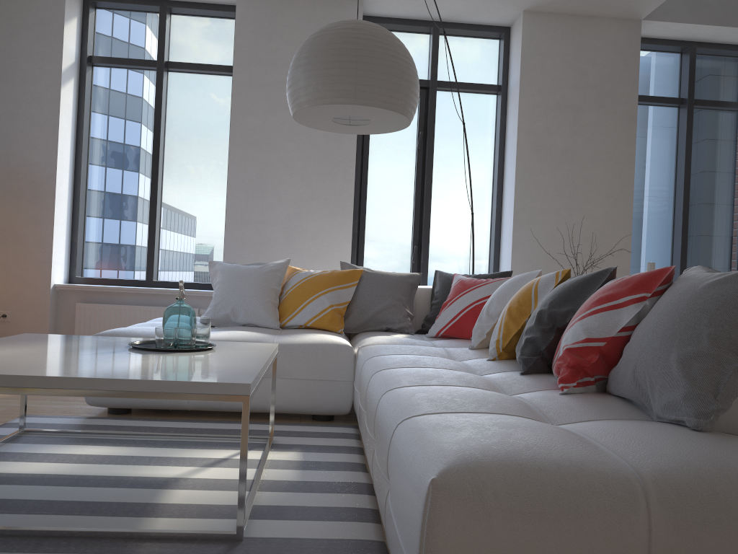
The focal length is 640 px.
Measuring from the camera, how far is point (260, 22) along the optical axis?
5.04 meters

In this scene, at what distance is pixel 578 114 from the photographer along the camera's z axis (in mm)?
5228

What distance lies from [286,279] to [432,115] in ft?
7.41

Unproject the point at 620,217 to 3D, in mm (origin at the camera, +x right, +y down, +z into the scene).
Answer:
(2069, -488, 5250)

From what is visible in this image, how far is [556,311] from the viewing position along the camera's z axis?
2.34 metres

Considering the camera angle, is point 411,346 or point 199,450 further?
point 411,346

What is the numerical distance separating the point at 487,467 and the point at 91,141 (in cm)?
518

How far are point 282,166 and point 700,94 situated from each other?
12.6 ft

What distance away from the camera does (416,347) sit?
304 cm

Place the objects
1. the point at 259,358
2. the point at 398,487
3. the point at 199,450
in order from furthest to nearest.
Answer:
1. the point at 199,450
2. the point at 259,358
3. the point at 398,487

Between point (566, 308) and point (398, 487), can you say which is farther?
point (566, 308)

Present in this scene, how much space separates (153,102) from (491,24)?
117 inches

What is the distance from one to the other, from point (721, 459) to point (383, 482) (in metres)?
0.80

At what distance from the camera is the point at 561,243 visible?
17.1 feet

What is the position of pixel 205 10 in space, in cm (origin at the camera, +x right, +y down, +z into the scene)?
(-137, -223, 536)

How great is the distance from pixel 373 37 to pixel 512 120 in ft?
9.73

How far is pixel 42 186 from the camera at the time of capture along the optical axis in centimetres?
492

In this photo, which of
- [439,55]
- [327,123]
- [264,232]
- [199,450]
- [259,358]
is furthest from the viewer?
[439,55]

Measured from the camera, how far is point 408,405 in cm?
173

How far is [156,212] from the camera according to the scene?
532cm

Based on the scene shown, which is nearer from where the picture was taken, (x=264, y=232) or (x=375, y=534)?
(x=375, y=534)

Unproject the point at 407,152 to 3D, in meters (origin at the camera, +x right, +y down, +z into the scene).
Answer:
(0.34, -1.09, 5.60)

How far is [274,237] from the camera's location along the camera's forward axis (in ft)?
16.6
